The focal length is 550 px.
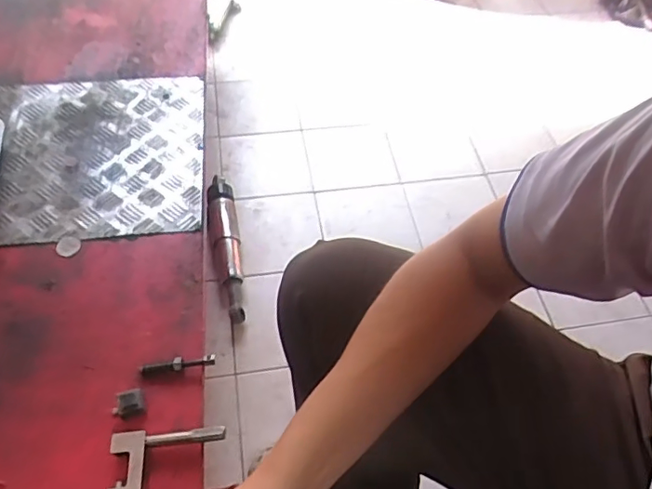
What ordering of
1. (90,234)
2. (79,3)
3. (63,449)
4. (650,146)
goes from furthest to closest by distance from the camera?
(79,3)
(90,234)
(63,449)
(650,146)

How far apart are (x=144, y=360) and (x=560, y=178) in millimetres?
616

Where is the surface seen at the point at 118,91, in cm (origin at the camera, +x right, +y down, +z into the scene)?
(-40.3, -29.7, 106.4)

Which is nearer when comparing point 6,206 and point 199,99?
point 6,206

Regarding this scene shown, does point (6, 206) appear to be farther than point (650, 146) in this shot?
Yes

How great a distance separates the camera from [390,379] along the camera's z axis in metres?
0.42

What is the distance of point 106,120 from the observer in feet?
3.38

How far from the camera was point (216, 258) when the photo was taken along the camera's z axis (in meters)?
1.05

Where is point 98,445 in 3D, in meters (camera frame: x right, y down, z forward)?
(-0.292, 0.258, 0.704)

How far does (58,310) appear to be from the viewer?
2.649ft

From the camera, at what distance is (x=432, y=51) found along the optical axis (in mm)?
1352

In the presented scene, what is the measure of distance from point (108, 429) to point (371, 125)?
35.75 inches

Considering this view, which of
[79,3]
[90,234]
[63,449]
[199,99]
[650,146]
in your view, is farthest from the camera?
[79,3]

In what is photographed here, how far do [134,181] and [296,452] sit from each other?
2.325 feet

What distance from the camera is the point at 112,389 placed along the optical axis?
74.4 cm

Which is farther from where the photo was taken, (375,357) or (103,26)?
(103,26)

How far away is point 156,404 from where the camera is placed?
2.437ft

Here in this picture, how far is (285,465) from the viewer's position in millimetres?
368

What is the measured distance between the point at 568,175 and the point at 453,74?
116.2 cm

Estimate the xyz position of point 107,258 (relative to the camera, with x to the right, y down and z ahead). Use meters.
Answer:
(-0.343, 0.023, 0.859)

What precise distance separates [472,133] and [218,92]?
0.72 m

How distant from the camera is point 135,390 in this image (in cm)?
73.0

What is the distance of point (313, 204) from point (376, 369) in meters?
0.77
